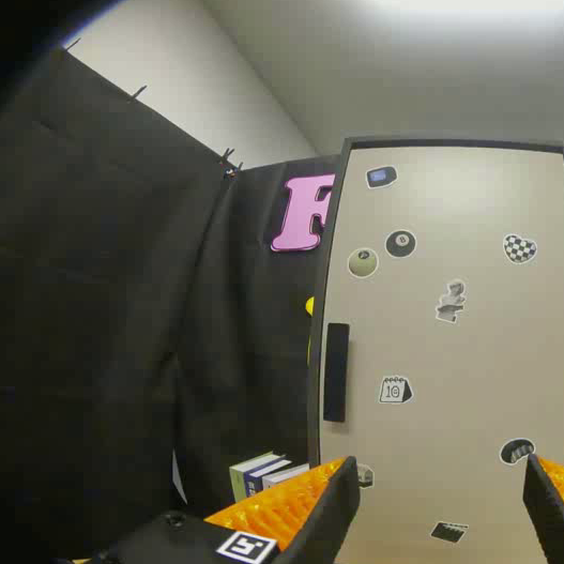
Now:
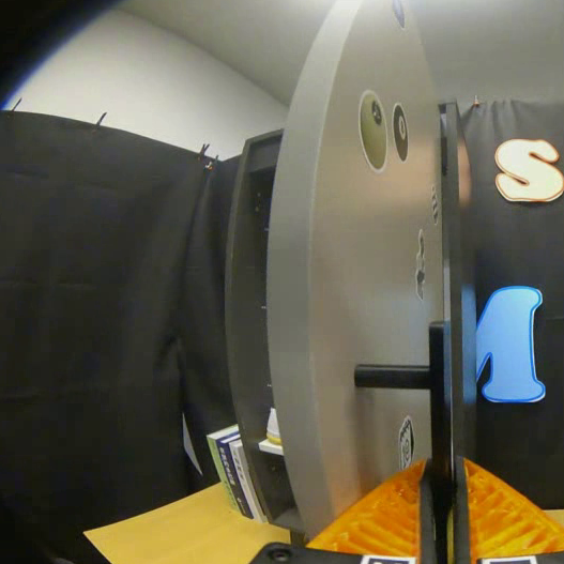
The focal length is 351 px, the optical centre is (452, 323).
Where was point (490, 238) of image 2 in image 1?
hidden
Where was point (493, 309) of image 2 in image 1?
hidden
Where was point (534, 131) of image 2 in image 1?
out of view
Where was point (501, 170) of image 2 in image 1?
hidden
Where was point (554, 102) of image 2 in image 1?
out of view
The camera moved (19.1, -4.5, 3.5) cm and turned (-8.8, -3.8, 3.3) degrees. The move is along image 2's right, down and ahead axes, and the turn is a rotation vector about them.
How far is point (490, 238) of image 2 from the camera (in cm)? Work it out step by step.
In image 1: hidden, so can't triangulate
Depth by eye: about 81.3 cm
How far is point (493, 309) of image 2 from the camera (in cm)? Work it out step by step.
In image 1: hidden, so can't triangulate
Depth by eye: about 79.4 cm
